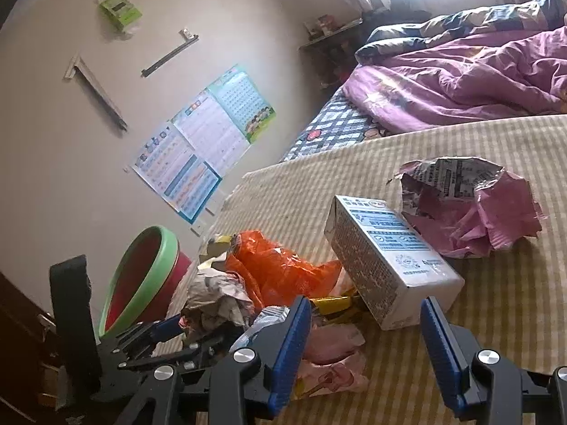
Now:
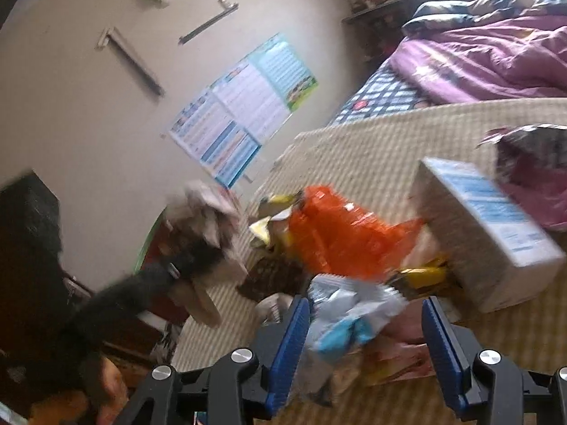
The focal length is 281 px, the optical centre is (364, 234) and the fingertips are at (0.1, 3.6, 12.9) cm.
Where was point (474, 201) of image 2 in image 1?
[375, 232]
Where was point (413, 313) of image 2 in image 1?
[330, 335]
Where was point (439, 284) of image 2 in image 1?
[348, 309]
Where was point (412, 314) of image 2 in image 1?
[328, 336]
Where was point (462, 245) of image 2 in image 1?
[363, 272]
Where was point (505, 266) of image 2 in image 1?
[396, 288]
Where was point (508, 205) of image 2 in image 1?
[409, 236]
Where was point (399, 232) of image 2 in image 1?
[324, 271]
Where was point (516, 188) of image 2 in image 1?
[420, 219]
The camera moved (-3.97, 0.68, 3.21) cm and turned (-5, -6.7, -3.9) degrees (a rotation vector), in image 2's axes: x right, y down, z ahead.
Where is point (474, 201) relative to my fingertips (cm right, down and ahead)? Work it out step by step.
Same point in image 1: (375, 232)
Lens distortion: too large to triangulate
Depth ≈ 15.7 cm
Right of the camera ≈ 6.5 cm
Down from the camera ≈ -2.0 cm
Offset = (right, down, depth) - fingertips = (6.5, -2.0, 15.7) - (0.1, 3.6, 12.9) = (6.4, -5.6, 2.8) cm
Between the fingers? no
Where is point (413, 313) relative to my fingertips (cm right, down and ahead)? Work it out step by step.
Same point in image 1: (330, 335)
Lens distortion: too large to triangulate
Depth ≈ 15.1 cm
Right of the camera ≈ 2.8 cm
Down from the camera ≈ 4.4 cm
Offset = (right, down, depth) - fingertips = (2.8, 4.4, 15.1) - (0.1, 3.6, 12.9) = (2.7, 0.8, 2.2) cm
Between the fingers? no
